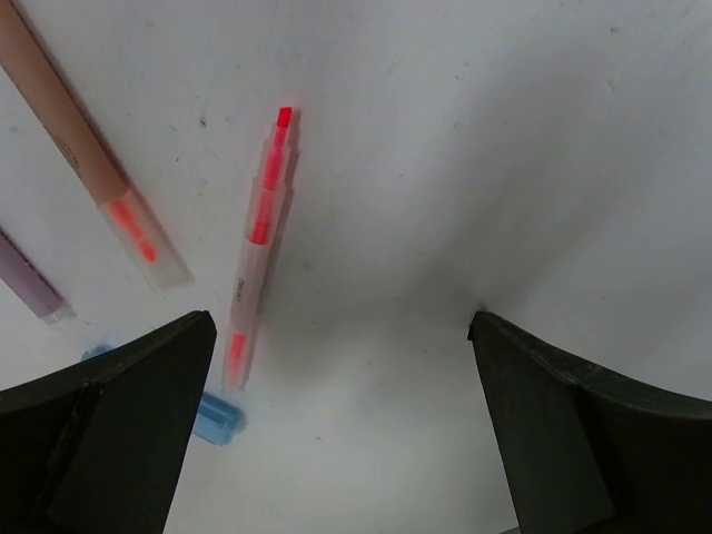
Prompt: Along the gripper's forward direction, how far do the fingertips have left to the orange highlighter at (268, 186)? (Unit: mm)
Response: ~19 mm

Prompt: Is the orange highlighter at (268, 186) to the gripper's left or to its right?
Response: Left

